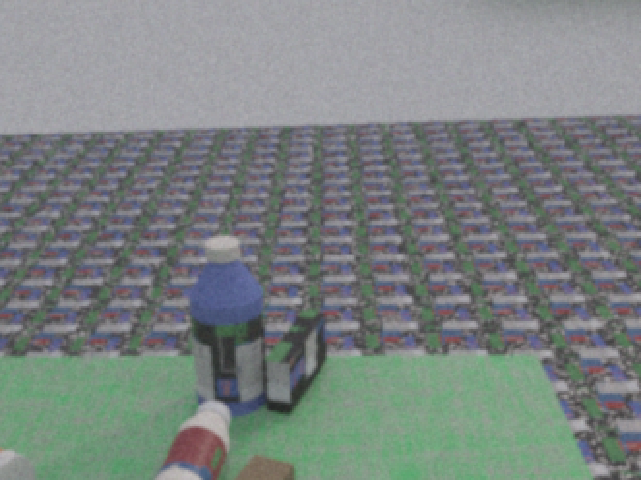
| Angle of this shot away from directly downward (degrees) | 68 |
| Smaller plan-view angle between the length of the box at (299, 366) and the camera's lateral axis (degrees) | 72 |
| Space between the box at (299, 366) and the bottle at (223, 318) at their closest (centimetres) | 0.6 |
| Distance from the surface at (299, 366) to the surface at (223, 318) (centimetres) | 9.2 |
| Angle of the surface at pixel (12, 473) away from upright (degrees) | 1 |
